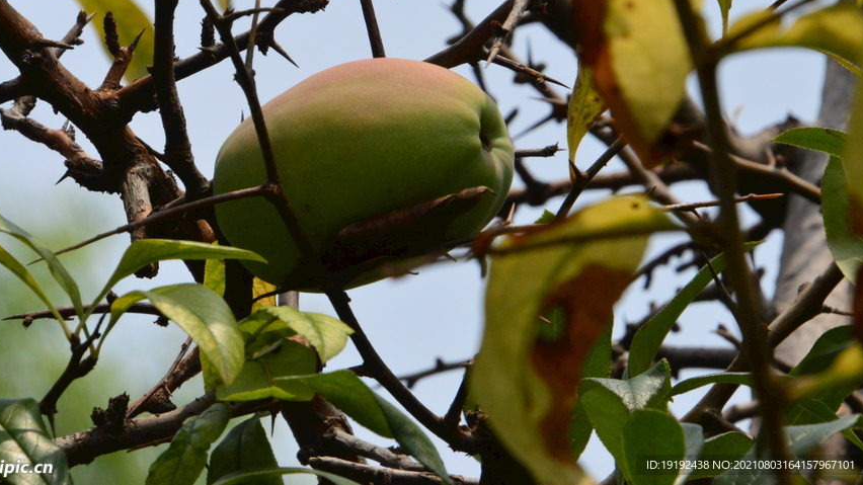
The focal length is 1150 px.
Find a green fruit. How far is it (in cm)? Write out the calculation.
Pixel: (363, 158)
Edges: (216, 209), (499, 114)
Apparent size = sqrt((499 - 216)^2 + (209 - 114)^2) = 299 px
Physical size ≈ 10.8 cm
Distance = focal length * physical size / apparent size = 1150 * 10.8 / 299 = 41.5 cm
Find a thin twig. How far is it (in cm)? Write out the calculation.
Pixel: (171, 213)
Edges: (55, 254), (266, 185)
Apparent size = sqrt((266 - 55)^2 + (254 - 185)^2) = 222 px
Physical size ≈ 7.2 cm
Distance = focal length * physical size / apparent size = 1150 * 7.2 / 222 = 37.3 cm
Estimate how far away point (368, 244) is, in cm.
40.3
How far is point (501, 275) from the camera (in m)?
0.252
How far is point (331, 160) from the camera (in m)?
0.406
